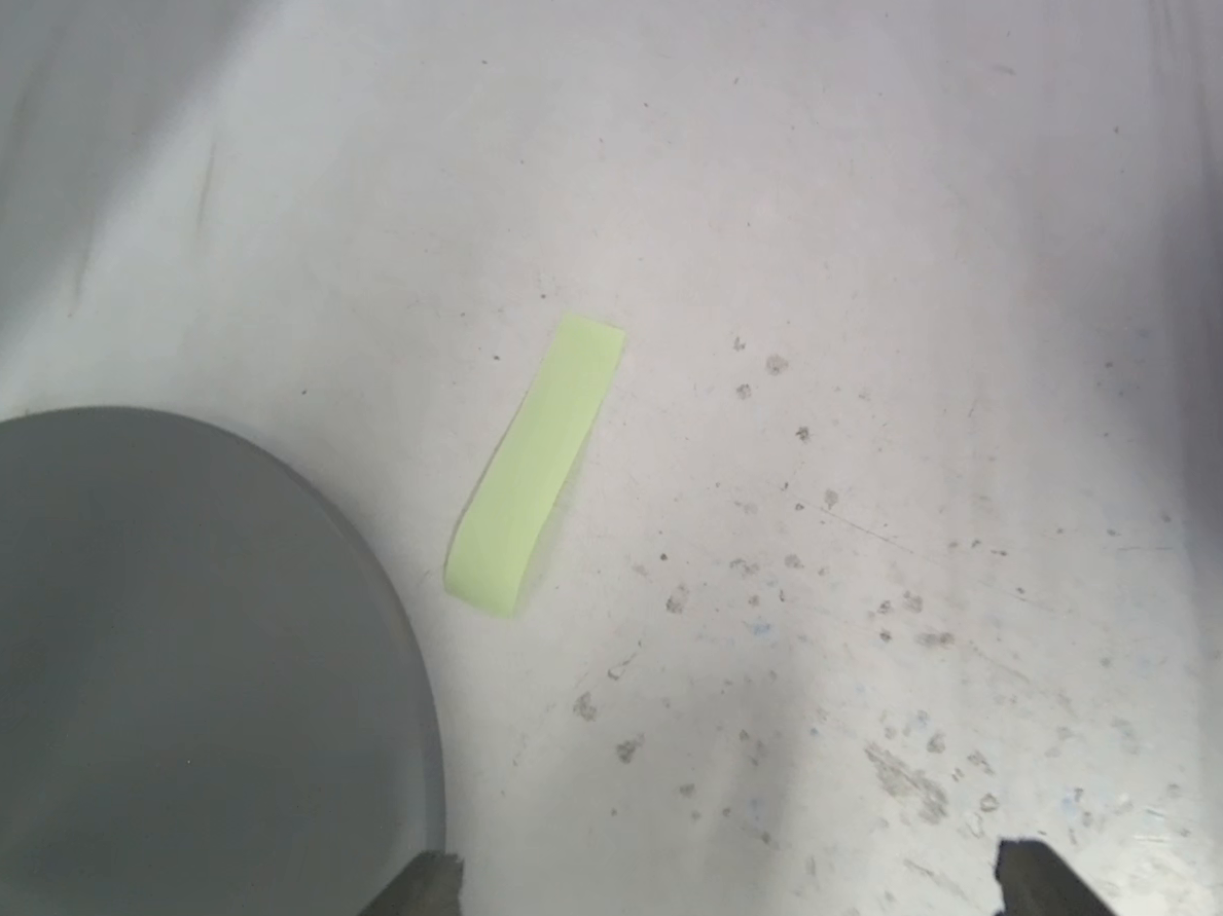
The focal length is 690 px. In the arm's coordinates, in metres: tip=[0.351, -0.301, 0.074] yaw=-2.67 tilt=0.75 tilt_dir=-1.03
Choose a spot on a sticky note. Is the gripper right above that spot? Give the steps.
Sticky note: pixel (496, 537)
Going straight down, the gripper lands at: (709, 805)
Error right in the picture ≈ -0.050 m
Error up in the picture ≈ 0.056 m
Picture right, in the arm's axes = (cos(yaw), sin(yaw)) = (cos(-2.67), sin(-2.67)) = (-0.891, -0.454)
Picture up, in the arm's axes = (-sin(yaw), cos(yaw)) = (0.454, -0.891)
Move = error right · picture right + error up · picture up = -0.050 · (-0.891, -0.454) + 0.056 · (0.454, -0.891) = (0.070, -0.027) m
New position = tip + move = (0.351, -0.301) + (0.070, -0.027) = (0.421, -0.328) m
Length of the move = √(0.070² + (-0.027)²) = 0.075 m
Lined up (within 0.02 m)? 0.075 ≥ 0.02, so no
